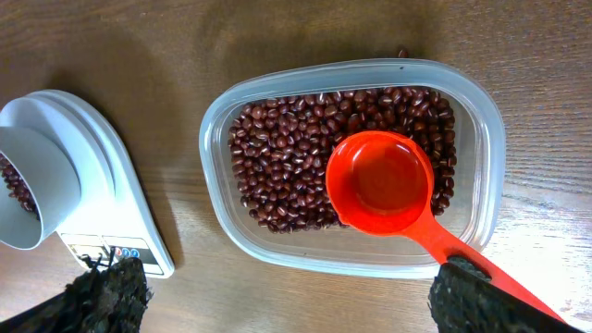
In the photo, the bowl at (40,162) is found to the left of the gripper.
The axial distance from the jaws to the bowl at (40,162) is 0.159 m.
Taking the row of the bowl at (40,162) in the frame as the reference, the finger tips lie below it.
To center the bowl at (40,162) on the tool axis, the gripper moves 0.218 m left and 0.032 m down.
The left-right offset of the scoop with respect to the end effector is 0.051 m right.
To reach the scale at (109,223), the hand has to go left.
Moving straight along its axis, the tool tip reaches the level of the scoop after 0.090 m.
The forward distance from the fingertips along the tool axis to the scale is 0.198 m.
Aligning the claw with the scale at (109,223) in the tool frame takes 0.203 m left and 0.122 m down.
